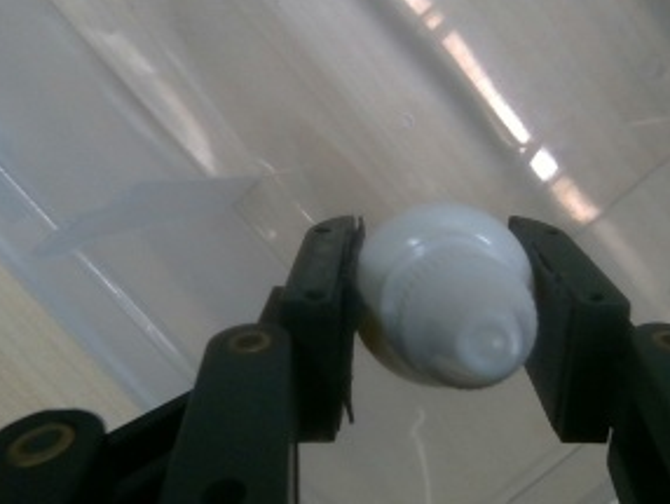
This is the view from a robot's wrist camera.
The small white bottle at (443, 275) is at a depth of 7 cm.
The small white bottle at (443, 275) is approximately 3 cm in width.
